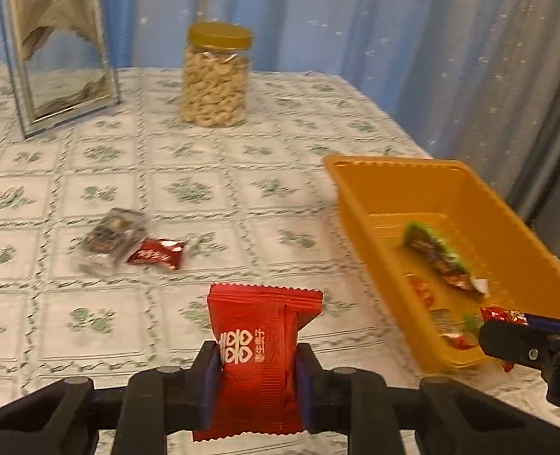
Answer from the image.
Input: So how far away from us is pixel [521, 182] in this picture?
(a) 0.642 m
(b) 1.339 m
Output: (b)
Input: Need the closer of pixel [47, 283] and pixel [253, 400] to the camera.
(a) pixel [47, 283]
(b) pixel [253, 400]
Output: (b)
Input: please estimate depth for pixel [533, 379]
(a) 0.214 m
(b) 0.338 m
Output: (b)
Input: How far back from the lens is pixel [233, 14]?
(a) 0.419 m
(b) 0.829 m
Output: (b)
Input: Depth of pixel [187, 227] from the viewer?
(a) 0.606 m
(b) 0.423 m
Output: (b)
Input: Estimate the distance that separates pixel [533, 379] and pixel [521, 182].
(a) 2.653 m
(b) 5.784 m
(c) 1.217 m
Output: (c)
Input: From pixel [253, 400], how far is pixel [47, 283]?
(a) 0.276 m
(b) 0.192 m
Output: (a)
